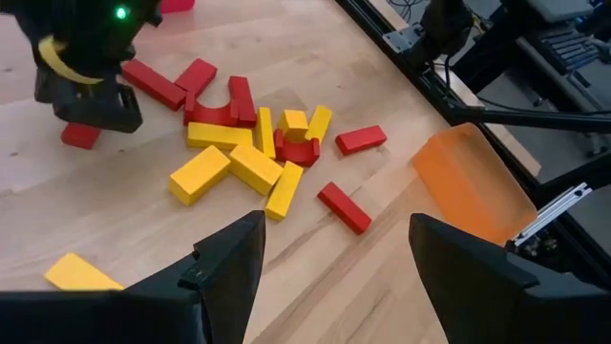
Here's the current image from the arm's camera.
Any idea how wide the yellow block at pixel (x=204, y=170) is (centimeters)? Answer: 3.2
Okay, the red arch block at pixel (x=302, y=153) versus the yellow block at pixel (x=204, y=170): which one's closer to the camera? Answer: yellow block
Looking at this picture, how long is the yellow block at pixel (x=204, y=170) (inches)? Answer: 2.6
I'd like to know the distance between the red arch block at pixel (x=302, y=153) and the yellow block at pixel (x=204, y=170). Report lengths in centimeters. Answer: 13.6
